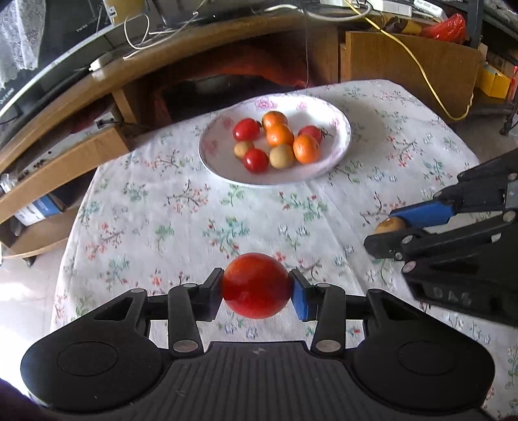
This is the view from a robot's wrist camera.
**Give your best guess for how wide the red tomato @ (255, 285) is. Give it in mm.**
39mm or so.

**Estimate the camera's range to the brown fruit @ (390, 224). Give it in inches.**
Looks like 6.1in.

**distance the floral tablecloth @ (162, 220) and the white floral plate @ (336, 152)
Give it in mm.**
The distance is about 207mm.

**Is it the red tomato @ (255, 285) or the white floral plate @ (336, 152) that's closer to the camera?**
Going with the red tomato.

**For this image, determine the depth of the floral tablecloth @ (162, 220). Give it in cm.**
Roughly 25.9cm from the viewpoint.

